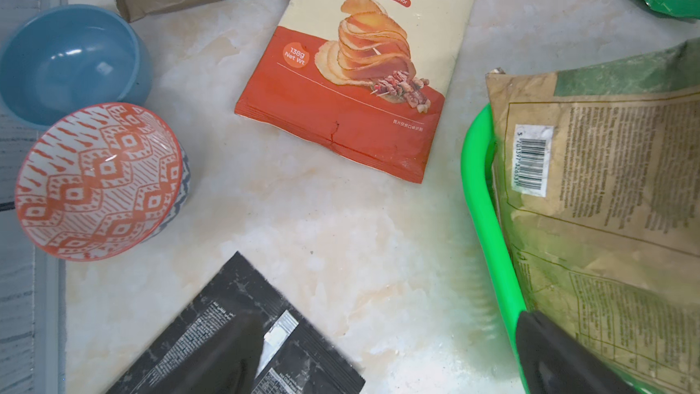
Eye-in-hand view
If you swept your gaze across the photo from one side edge to the other, which edge, left or right, should you start from to reach the patterned bowl located at <104, 174> as early as possible?
=> left
Measuring x from the photo's centre, increasing to the left, is the tan bag located at <630, 163>'s horizontal error positive or negative?
=> negative
